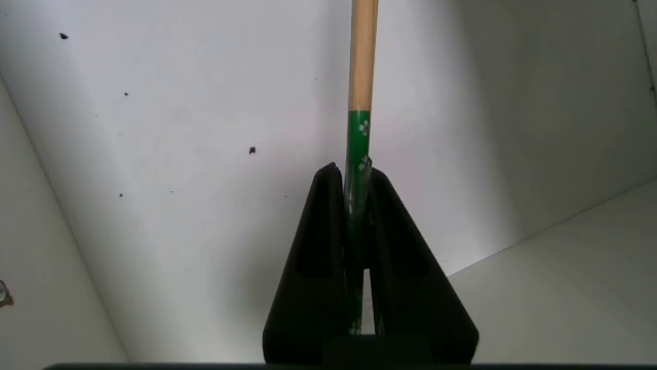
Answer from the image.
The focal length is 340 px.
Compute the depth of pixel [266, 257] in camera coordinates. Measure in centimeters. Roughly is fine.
19 centimeters.
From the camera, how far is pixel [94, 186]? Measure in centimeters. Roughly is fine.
17 centimeters.
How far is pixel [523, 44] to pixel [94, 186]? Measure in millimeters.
270 millimeters.
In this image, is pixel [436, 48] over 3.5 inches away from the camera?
Yes.
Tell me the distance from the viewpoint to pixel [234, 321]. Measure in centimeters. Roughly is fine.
19 centimeters.
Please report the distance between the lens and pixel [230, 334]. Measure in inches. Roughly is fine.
7 inches.
